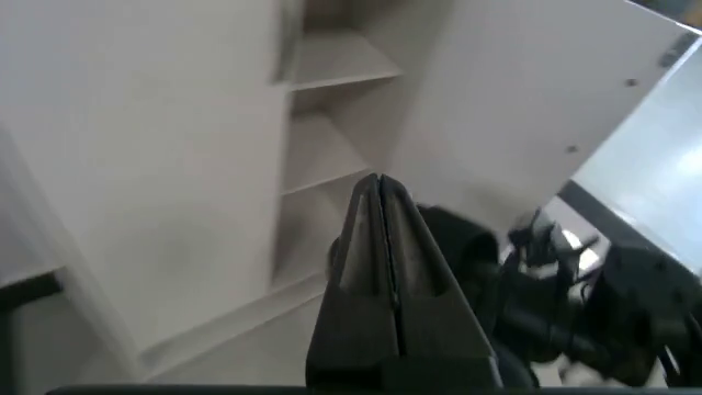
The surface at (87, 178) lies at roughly 12.8 inches from the camera.
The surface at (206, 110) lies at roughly 14.2 inches from the camera.
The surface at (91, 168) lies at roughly 12.8 inches from the camera.
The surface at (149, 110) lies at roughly 12.9 inches from the camera.
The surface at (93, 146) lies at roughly 12.4 inches from the camera.
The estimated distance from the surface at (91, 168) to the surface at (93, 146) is 0.9 inches.
